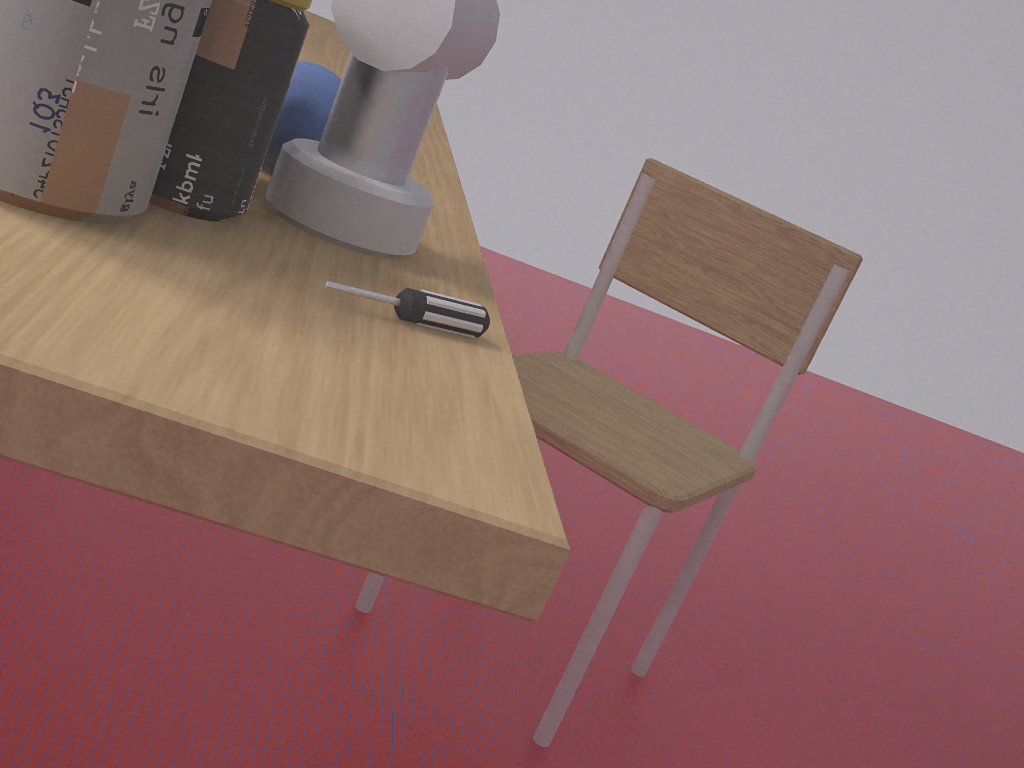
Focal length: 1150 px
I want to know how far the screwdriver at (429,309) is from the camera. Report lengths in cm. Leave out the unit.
49.4
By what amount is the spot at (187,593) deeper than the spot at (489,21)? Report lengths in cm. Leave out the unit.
120.5
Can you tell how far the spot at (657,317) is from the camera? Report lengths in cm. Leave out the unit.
534.3
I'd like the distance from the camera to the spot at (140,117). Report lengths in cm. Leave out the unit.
43.9
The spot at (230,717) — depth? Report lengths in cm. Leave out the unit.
156.1
